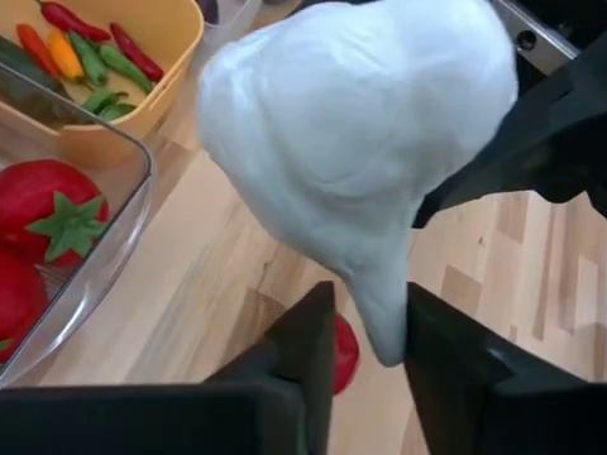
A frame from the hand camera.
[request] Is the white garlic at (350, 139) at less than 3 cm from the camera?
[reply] No.
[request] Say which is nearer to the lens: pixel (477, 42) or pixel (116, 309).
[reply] pixel (477, 42)
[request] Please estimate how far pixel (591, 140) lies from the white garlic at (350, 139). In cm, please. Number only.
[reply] 7.0
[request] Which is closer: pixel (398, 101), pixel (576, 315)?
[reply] pixel (398, 101)
